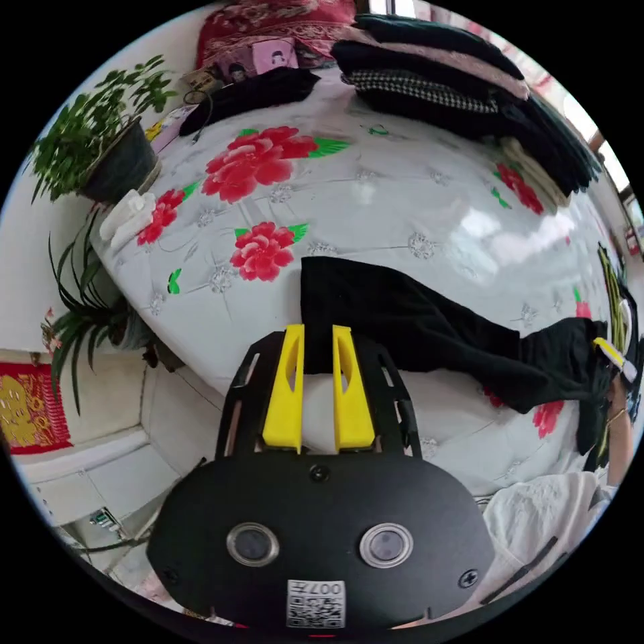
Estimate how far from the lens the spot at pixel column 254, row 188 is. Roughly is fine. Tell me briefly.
The depth is 21 cm.
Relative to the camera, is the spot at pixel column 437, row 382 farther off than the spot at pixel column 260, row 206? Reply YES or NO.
NO
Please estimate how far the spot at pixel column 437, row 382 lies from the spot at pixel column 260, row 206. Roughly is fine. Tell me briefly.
They're about 30 cm apart.
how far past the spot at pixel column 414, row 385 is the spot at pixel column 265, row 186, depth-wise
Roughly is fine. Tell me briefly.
by 4 cm
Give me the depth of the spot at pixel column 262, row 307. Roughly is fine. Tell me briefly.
19 cm, roughly.
